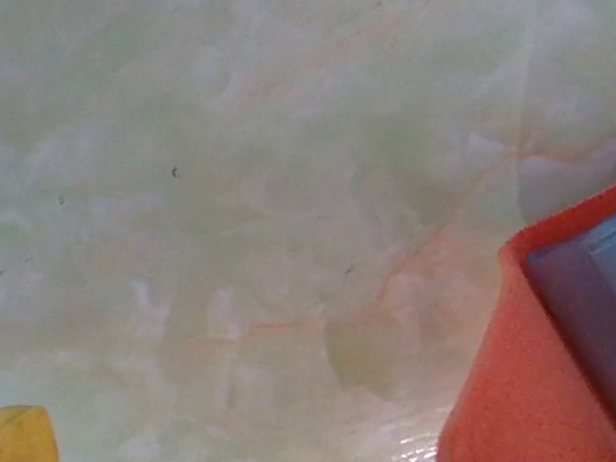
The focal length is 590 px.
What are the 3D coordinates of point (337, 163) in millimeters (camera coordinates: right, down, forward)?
(6, -14, 122)

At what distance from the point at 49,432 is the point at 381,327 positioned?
0.212ft

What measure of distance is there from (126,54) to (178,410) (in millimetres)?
81

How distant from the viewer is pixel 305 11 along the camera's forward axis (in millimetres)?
119

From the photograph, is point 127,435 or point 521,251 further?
point 127,435

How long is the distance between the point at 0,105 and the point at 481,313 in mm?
117

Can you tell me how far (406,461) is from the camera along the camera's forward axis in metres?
0.127

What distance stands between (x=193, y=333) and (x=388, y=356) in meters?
0.044

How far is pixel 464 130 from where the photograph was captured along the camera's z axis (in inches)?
4.56

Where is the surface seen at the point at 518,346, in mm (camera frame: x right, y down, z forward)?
(40, 22, 109)

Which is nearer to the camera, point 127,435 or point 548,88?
point 548,88

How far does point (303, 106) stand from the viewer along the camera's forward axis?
0.400 feet

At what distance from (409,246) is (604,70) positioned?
5.1 cm

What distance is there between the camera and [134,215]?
0.133 meters

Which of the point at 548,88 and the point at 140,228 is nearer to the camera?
the point at 548,88

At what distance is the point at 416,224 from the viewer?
4.73 inches

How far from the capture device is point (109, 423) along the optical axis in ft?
0.464

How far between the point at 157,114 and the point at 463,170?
0.218 feet

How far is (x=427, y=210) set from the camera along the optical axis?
0.119m

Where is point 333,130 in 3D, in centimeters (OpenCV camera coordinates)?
(0.5, -2.1, 12.1)

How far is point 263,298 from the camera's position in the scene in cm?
12.9
